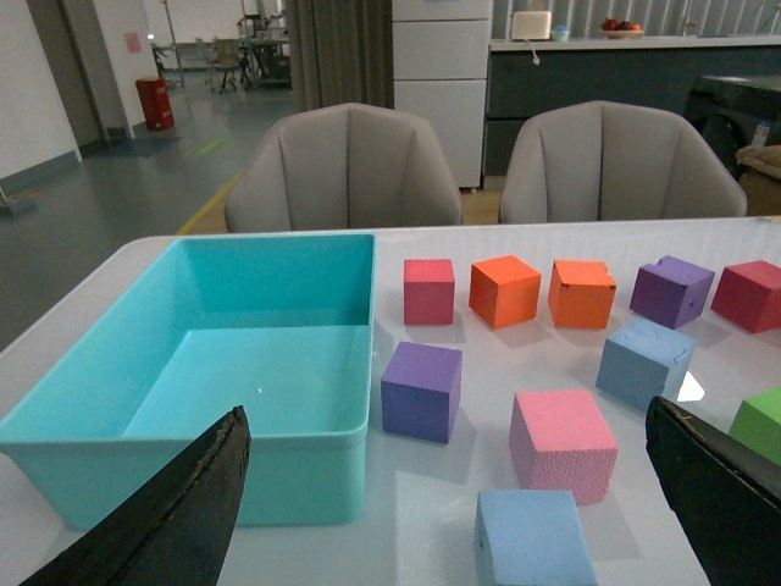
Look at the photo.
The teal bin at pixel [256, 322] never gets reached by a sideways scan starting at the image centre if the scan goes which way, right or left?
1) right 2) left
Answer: 1
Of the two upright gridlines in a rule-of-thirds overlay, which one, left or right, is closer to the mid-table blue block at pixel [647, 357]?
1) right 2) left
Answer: 1
